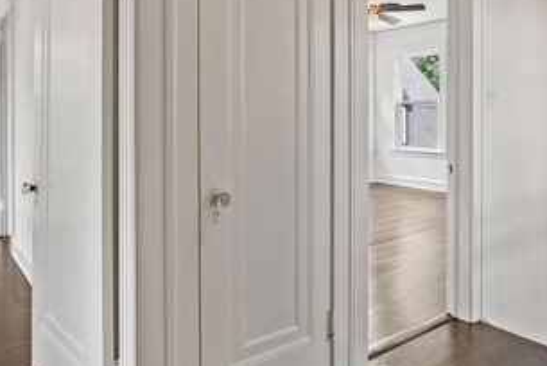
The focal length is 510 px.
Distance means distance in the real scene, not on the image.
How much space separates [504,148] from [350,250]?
1.41m

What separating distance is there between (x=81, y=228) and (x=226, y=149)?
0.64 meters

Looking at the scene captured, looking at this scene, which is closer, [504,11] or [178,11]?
[178,11]

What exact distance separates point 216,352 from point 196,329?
0.45ft

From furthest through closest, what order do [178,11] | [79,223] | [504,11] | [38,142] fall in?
[504,11]
[38,142]
[79,223]
[178,11]

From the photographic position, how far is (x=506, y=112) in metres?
3.06

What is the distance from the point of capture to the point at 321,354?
2.28m

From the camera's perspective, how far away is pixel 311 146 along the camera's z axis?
7.06 ft

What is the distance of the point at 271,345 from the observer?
213 centimetres

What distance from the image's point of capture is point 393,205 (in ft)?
22.7

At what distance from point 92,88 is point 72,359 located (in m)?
1.08

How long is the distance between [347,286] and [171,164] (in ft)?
3.33

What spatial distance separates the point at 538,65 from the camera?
329 centimetres

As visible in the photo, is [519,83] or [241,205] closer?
[241,205]

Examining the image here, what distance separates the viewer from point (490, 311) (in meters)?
3.05

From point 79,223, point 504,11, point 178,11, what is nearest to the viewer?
point 178,11

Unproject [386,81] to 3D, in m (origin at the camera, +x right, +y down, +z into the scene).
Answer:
(1.89, -1.69, 8.24)

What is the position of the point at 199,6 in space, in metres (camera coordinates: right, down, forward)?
(-0.26, -0.62, 1.75)

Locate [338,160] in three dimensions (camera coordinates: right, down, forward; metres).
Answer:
(0.29, -0.11, 2.24)

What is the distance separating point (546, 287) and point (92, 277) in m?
2.93

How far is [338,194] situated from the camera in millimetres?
2254

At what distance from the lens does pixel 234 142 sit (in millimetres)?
1925

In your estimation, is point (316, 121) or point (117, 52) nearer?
point (117, 52)
